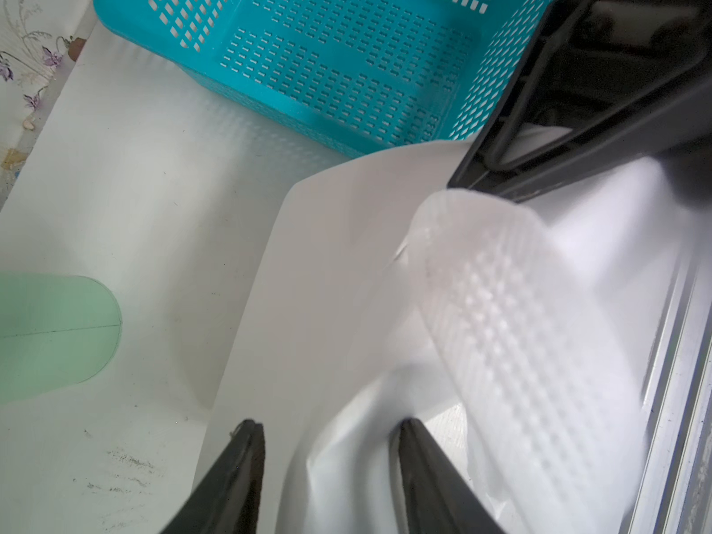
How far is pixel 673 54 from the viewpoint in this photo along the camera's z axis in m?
0.095

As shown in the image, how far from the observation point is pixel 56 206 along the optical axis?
309mm

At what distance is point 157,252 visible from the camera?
310mm

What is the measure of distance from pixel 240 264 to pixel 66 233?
0.647 feet

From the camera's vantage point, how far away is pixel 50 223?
307 millimetres

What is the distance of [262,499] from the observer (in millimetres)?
119

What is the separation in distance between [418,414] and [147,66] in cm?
44.0

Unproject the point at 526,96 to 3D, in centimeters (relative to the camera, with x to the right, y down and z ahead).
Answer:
(5.7, -5.4, 10.6)

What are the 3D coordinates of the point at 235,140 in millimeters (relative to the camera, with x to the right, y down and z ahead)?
(-137, -133, 326)

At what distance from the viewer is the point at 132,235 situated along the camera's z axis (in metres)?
0.310

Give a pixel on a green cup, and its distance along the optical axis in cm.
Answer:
(13, 341), 19.3 cm

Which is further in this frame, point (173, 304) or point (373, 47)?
point (373, 47)

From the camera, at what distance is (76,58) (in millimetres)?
344

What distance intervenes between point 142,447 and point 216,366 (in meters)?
0.104

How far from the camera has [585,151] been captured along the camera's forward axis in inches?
3.41

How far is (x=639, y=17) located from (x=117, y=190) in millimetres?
414

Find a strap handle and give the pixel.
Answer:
(526, 324)

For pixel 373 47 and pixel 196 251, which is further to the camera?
pixel 373 47

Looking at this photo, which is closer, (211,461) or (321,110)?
(211,461)
